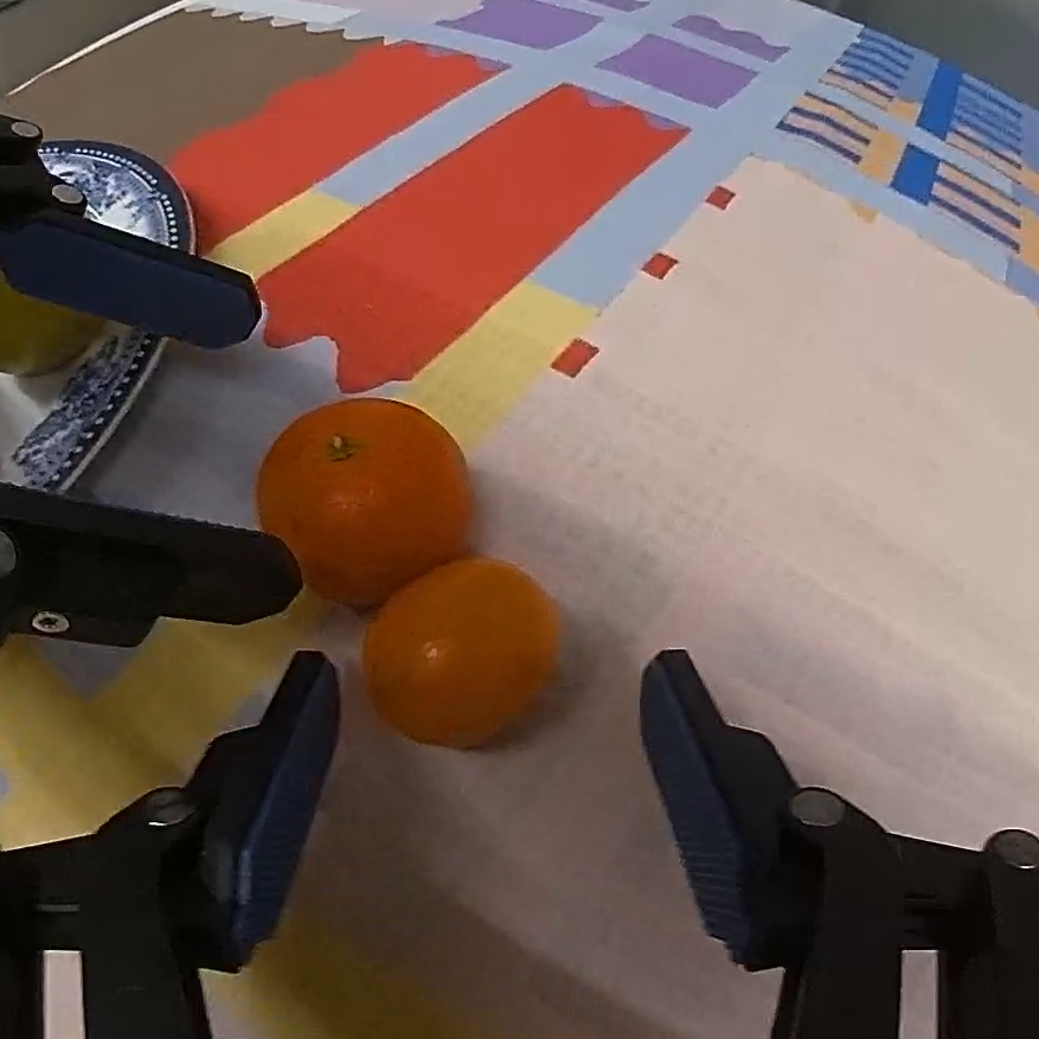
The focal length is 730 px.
Which way across the photo must the smaller orange at pixel (x=462, y=652) be dragged so that it reaches the large yellow-green fruit at pixel (x=7, y=332)? Choose right or left.
1) right
2) left
Answer:
2
hey, in this photo is the large orange at pixel (x=363, y=486) on the left or right side of the large yellow-green fruit at pixel (x=7, y=332)?
1) right
2) left
Answer:
1
Does the smaller orange at pixel (x=462, y=652) span less than 2 centimeters in width?
1) Yes
2) No
Answer:
2
If someone slid the smaller orange at pixel (x=462, y=652) over to the large orange at pixel (x=363, y=486), would it travel up or down in the frame?
1) down
2) up
Answer:
2
can you tell me if the large yellow-green fruit at pixel (x=7, y=332) is down or up from the smaller orange at pixel (x=462, y=652) in the picture?
1) up
2) down
Answer:
1
